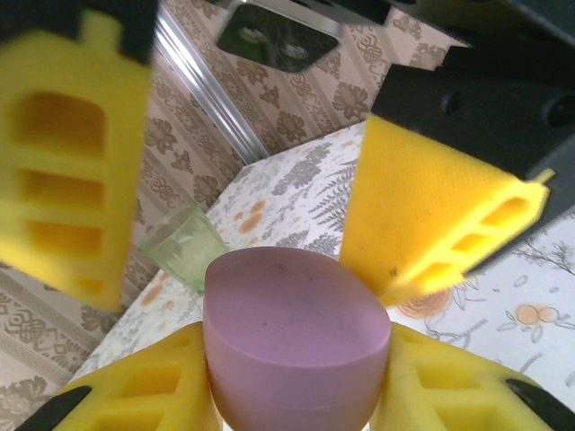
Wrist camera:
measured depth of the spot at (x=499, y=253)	8.5 cm
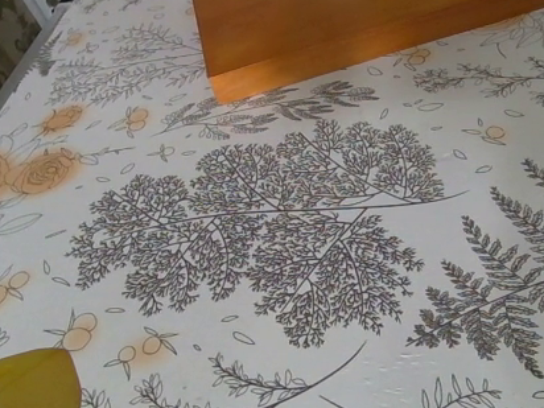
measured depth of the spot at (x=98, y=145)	26.7 cm
